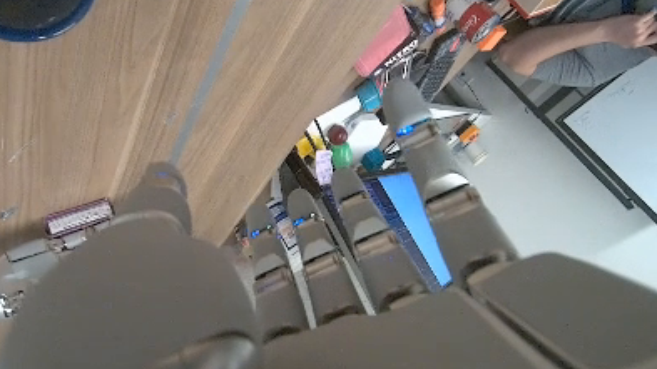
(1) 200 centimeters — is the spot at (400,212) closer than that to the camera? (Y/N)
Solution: Y.
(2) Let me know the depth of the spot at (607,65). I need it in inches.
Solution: Around 56.9 inches.
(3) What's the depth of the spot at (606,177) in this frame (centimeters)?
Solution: The spot at (606,177) sits about 178.0 centimeters away.
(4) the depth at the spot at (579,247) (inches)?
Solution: The camera is 79.1 inches from the spot at (579,247).
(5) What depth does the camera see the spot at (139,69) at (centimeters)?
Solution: 37.6 centimeters, roughly.
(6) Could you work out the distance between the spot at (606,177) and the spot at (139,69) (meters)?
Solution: It's about 1.906 meters.
